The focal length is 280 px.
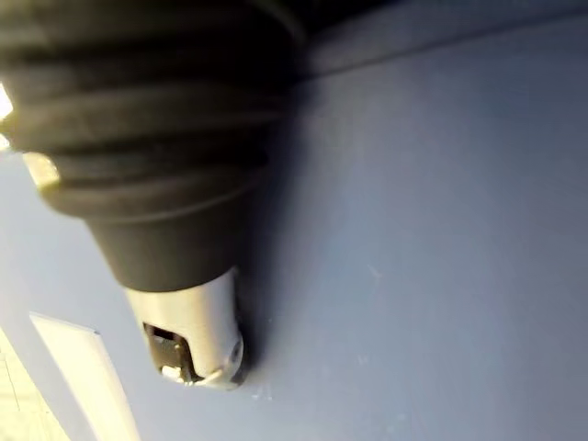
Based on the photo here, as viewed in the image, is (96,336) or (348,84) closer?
(348,84)

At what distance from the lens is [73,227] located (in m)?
0.13

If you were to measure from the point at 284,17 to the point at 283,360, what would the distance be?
0.360 ft

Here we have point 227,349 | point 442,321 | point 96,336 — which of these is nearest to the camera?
point 442,321

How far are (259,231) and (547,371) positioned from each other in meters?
0.10

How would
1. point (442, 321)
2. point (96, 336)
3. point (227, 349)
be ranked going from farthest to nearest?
point (96, 336)
point (227, 349)
point (442, 321)

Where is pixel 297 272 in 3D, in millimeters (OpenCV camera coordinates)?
(4, 13, 91)

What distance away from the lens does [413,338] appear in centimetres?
8.2

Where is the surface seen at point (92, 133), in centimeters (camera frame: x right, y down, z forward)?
(-4.5, -2.3, 6.4)

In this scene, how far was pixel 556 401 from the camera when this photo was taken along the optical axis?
10.1 centimetres

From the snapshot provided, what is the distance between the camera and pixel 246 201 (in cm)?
8.3

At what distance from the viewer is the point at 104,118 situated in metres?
0.06

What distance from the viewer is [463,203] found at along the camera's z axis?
0.07m

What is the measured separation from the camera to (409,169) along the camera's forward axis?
6.6 cm

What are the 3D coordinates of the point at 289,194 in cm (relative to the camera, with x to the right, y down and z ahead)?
(0.1, -1.1, 8.1)

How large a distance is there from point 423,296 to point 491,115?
0.05 meters

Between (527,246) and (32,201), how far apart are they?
19.4 cm

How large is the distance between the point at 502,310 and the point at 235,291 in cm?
8.0

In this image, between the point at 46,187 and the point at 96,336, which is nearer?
the point at 46,187

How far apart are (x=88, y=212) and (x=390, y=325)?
3.60 inches

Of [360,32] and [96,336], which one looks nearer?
[360,32]

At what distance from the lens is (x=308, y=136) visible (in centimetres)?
7.4

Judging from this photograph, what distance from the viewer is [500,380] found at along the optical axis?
87mm
